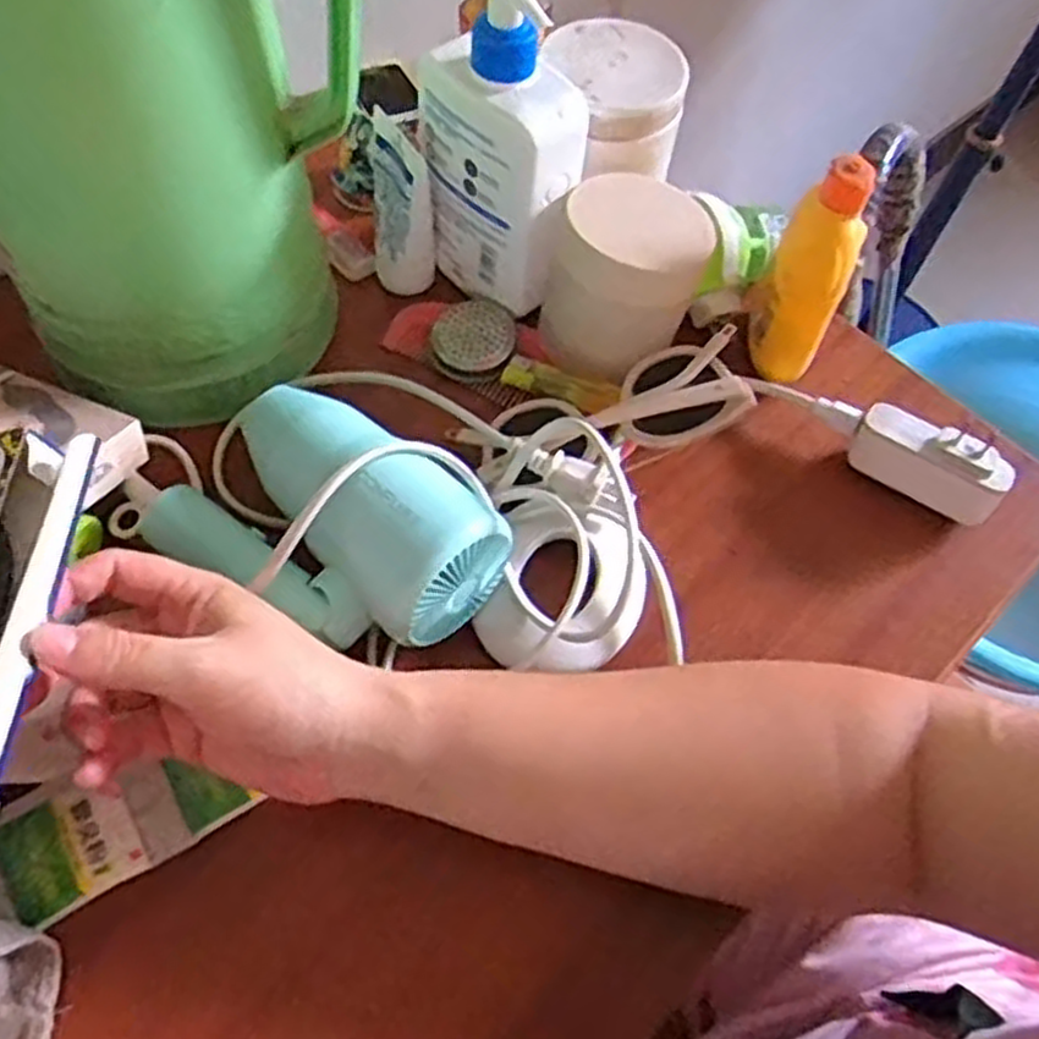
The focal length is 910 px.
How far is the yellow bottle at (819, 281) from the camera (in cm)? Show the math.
Endpoints: (864, 157), (760, 378)
Real span ~ 12.7 cm
Apparent span = sqrt((864 - 760)**2 + (378 - 157)**2) = 244 px
Depth = focal length * real span / apparent span = 910 * 12.7 / 244 = 47.4 cm
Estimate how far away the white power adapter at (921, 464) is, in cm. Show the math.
Endpoints: (857, 423), (1003, 499)
Real span ~ 8.4 cm
Apparent span = sqrt((1003 - 857)**2 + (499 - 423)**2) = 165 px
Depth = focal length * real span / apparent span = 910 * 8.4 / 165 = 46.3 cm
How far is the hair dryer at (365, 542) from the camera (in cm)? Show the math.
Endpoints: (165, 488), (444, 641)
Real span ~ 14.3 cm
Apparent span = sqrt((444 - 165)**2 + (641 - 488)**2) = 318 px
Depth = focal length * real span / apparent span = 910 * 14.3 / 318 = 40.9 cm
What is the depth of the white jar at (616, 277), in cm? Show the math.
Endpoints: (654, 179), (576, 374)
Real span ~ 11.3 cm
Apparent span = sqrt((654 - 576)**2 + (374 - 179)**2) = 210 px
Depth = focal length * real span / apparent span = 910 * 11.3 / 210 = 49.0 cm
